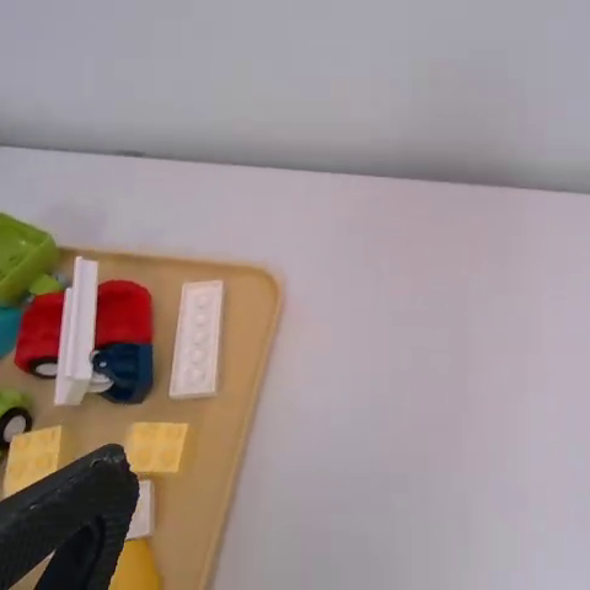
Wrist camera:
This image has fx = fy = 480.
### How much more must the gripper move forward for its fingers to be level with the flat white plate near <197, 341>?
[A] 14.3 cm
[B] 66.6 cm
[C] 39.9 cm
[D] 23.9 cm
D

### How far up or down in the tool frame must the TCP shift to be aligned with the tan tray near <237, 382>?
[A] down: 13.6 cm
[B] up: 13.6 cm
A

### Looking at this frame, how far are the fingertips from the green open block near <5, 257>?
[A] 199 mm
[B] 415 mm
B

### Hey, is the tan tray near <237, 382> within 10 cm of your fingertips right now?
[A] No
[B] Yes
A

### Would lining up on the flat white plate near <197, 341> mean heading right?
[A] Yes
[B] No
B

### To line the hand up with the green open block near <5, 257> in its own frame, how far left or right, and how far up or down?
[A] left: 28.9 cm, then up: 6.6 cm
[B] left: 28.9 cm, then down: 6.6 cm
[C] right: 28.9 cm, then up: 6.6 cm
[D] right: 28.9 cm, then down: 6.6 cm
B

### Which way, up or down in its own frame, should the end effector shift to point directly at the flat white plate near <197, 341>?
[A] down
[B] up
A

